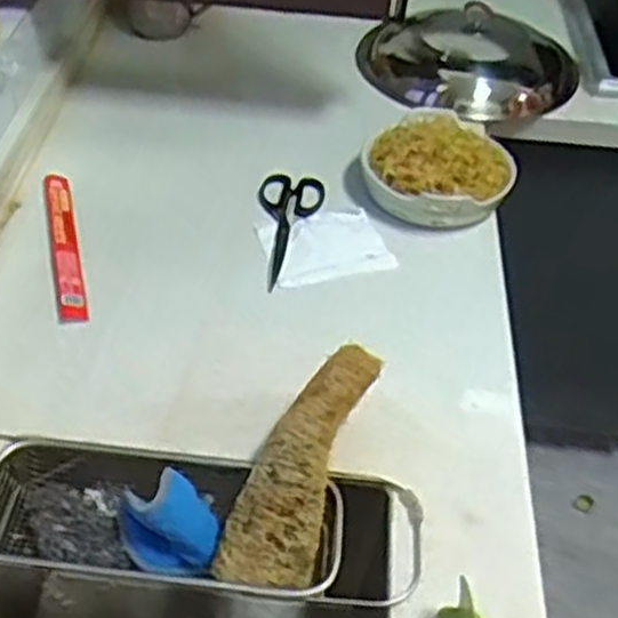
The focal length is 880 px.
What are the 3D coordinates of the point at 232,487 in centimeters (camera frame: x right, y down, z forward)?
(-6.7, 15.5, 76.3)

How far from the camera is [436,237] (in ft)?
3.293

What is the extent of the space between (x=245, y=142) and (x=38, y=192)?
26.3 centimetres

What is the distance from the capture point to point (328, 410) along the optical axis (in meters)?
0.741

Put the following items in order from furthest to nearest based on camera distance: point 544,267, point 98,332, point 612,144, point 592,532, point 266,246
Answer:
1. point 592,532
2. point 544,267
3. point 612,144
4. point 266,246
5. point 98,332

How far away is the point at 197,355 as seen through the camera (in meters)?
0.858

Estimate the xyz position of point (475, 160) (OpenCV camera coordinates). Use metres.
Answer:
(0.188, -0.168, 1.020)

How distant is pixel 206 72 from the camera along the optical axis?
4.218 ft

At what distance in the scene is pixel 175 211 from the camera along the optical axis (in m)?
0.997

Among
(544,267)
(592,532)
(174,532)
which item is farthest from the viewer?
(592,532)

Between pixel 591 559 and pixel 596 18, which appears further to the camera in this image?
pixel 591 559

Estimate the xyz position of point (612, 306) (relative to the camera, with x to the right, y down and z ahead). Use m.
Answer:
(0.525, -0.003, 1.569)

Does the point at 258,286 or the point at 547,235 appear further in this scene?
the point at 547,235

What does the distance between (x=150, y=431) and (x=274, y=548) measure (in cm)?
16.6

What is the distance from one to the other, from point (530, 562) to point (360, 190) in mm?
460

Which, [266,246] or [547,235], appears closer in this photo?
[266,246]

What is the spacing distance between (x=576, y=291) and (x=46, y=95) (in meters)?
0.945

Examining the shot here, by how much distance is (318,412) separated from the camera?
737mm

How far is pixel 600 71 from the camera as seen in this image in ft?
4.319

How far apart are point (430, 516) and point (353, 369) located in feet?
0.454

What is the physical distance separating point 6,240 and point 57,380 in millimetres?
211

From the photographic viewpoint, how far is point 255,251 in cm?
96.2

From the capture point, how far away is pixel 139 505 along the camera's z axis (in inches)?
27.26
